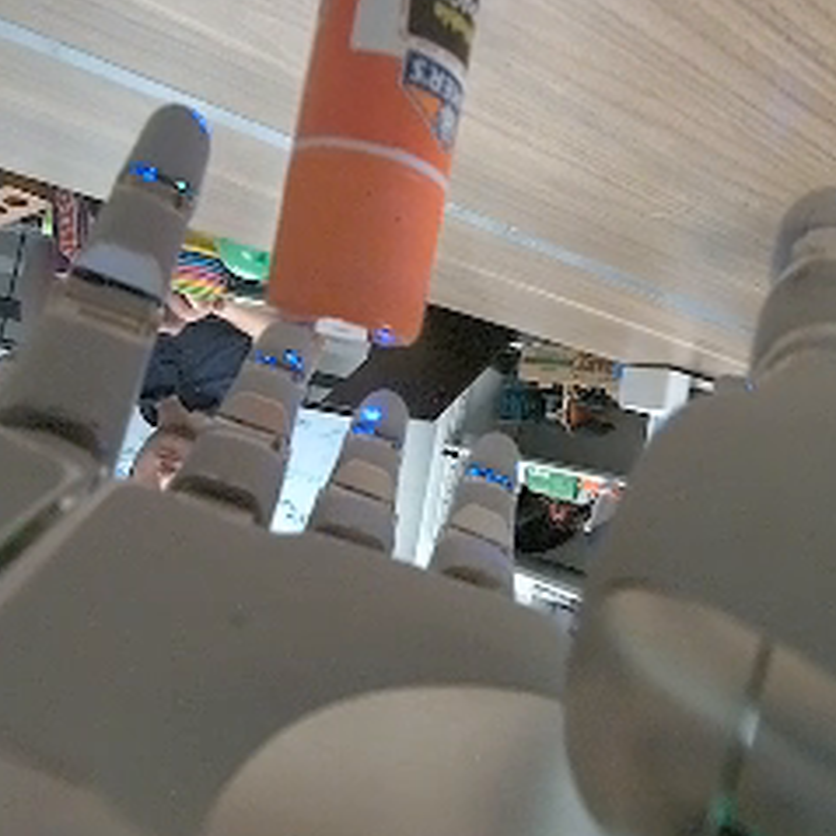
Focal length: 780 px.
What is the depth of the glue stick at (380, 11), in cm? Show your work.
True size ≈ 2.6 cm
Endpoints: (320, 0), (475, 29)
Size in the image = √((475 − 320)² + (29 − 0)²) = 158 px
Distance = focal length × true size ÷ size in the image = 780 × 2.6 ÷ 158 = 12.8 cm
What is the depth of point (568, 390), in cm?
211.6
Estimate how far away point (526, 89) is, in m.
0.276
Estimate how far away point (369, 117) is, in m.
0.124
